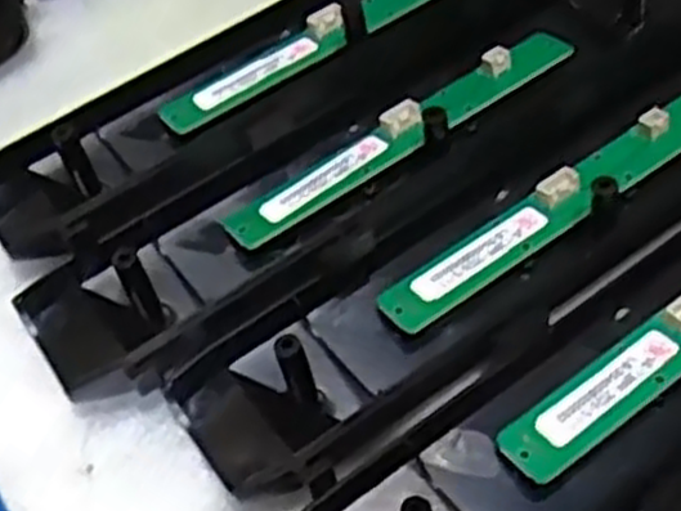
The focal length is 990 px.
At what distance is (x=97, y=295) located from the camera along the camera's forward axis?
318 millimetres

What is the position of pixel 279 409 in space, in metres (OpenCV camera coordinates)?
(-0.018, 0.045, 0.294)

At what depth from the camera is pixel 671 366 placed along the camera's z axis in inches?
11.39

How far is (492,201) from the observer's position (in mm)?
333

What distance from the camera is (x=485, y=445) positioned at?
284mm

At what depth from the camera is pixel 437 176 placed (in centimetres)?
33.0

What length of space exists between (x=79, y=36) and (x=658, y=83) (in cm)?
21.3

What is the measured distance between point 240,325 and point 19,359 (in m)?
0.07

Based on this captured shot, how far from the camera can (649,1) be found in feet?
1.20

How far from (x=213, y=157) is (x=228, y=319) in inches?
2.37

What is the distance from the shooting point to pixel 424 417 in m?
0.28

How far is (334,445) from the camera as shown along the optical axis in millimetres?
270

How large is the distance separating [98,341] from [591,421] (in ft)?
0.48

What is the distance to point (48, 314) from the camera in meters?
0.31

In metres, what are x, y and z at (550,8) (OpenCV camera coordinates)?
(0.078, -0.093, 0.368)

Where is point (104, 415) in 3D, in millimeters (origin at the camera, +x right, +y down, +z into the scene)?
(-71, 48, 300)
